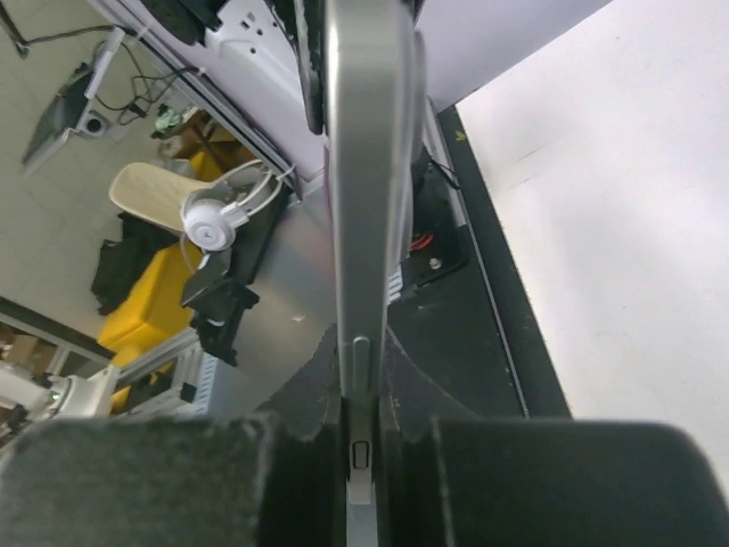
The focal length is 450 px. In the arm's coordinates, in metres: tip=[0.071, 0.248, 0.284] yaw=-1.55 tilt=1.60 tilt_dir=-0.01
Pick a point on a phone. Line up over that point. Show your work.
Phone: at (365, 171)
Spot straight below the gripper: (590, 510)
Gap right in the picture ≈ 0.053 m (as if seen from straight overhead; perspective puts the point's pixel left of the landing spot)
Gap up in the picture ≈ -0.037 m (as if seen from straight overhead; perspective puts the point's pixel above the landing spot)
Picture right, in the arm's axes = (cos(yaw), sin(yaw)) = (cos(-1.55), sin(-1.55)) = (0.021, -1.000)
Picture up, in the arm's axes = (-sin(yaw), cos(yaw)) = (1.000, 0.021)
Move = gap right × picture right + gap up × picture up = 0.053 × (0.021, -1.000) + (-0.037) × (1.000, 0.021) = (-0.036, -0.054) m
Target = tip + move = (0.071, 0.248) + (-0.036, -0.054) = (0.035, 0.194) m
Length of the move = √((-0.036)² + (-0.054)²) = 0.065 m
Lined up already (within 0.02 m)? 0.065 ≥ 0.02, so no
